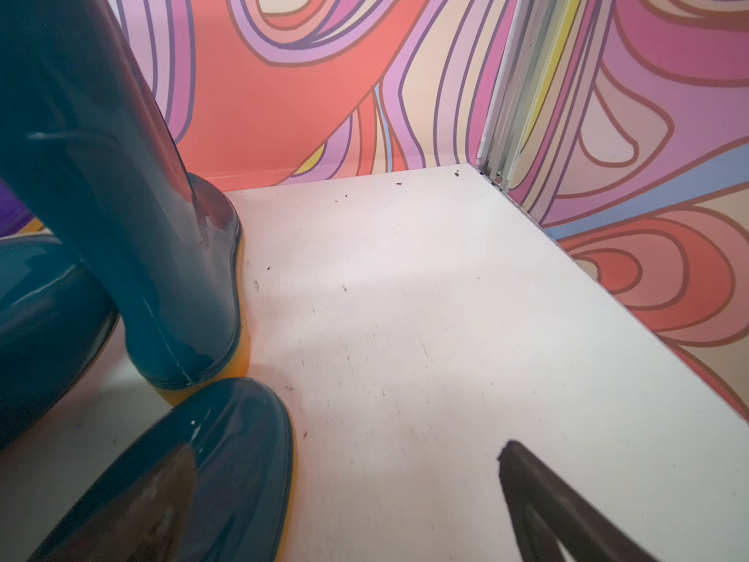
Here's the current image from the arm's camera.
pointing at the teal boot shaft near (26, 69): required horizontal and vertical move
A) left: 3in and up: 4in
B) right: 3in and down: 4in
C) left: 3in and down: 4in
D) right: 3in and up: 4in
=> A) left: 3in and up: 4in
